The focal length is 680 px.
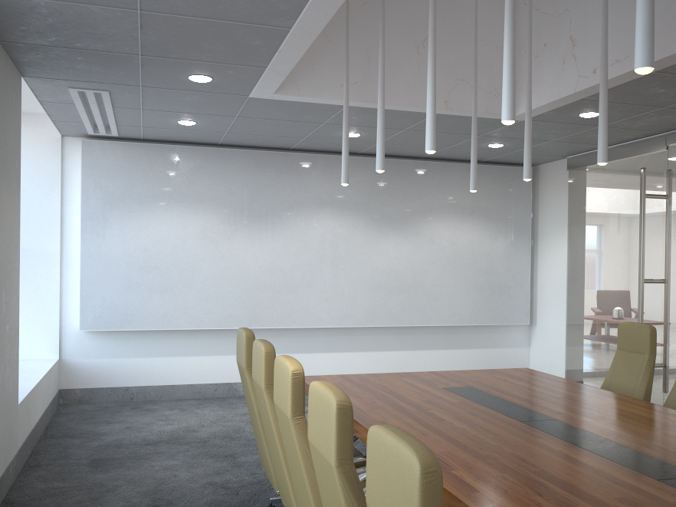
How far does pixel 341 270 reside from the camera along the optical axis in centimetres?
979

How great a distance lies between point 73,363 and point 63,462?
2815mm

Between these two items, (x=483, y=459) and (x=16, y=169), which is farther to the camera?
(x=16, y=169)

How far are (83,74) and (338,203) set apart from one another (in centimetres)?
447

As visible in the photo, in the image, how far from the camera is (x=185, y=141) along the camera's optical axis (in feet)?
30.3

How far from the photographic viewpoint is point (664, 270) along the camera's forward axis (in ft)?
26.2

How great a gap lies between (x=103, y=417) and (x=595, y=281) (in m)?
6.64

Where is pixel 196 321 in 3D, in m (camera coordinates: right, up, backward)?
(-1.91, -0.92, -9.24)

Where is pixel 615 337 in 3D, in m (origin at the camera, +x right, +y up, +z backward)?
(3.65, -1.11, -8.80)

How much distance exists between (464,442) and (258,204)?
6.22 m

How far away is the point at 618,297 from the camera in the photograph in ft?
28.8

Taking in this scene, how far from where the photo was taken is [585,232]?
9.49m

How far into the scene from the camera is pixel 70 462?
6.37m

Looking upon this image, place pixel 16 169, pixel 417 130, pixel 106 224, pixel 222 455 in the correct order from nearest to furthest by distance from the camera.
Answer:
pixel 16 169 → pixel 222 455 → pixel 417 130 → pixel 106 224

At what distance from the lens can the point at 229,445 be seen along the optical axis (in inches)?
276

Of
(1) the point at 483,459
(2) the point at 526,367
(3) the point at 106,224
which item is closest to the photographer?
(1) the point at 483,459

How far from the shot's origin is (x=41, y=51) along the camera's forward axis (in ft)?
17.6

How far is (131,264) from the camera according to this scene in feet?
29.6

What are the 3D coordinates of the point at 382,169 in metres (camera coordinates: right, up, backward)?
(0.35, 0.67, -5.39)

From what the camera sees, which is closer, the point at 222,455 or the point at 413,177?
the point at 222,455

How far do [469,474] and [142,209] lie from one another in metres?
6.87

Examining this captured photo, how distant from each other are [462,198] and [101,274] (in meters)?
5.28

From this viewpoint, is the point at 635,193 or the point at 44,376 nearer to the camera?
the point at 44,376
